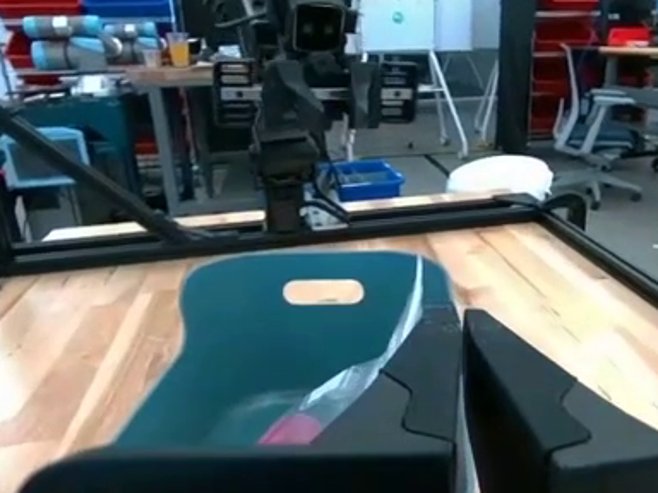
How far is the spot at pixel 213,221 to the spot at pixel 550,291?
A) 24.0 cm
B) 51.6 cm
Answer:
B
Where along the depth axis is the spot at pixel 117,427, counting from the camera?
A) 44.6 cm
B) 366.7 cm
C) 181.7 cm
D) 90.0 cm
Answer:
A
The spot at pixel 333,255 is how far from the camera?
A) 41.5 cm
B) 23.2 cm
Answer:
A
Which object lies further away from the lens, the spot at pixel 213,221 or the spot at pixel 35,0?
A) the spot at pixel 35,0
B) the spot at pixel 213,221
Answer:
A
